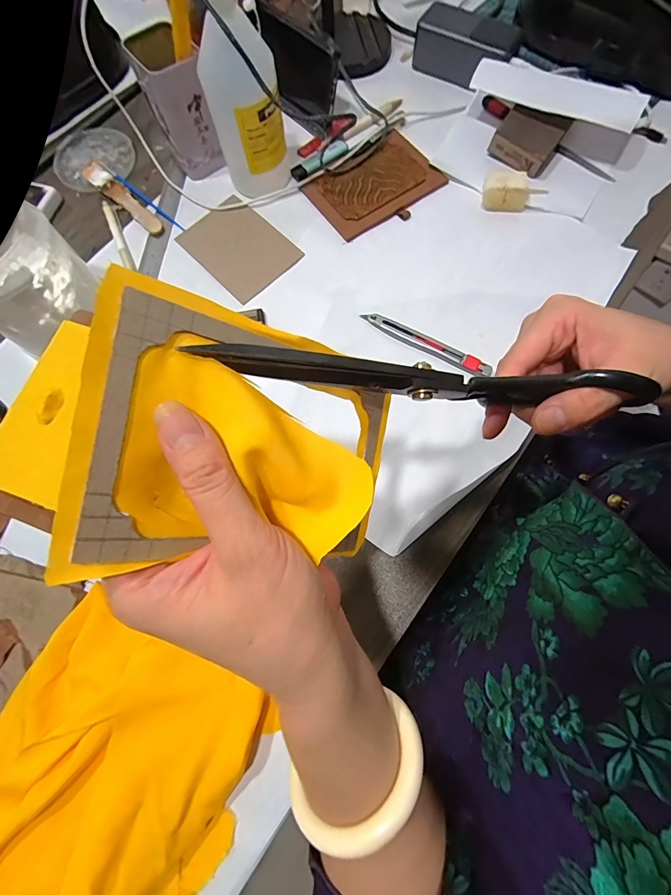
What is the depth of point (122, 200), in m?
0.485
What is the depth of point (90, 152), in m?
0.506
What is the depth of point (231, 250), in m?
0.465
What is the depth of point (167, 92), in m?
0.430
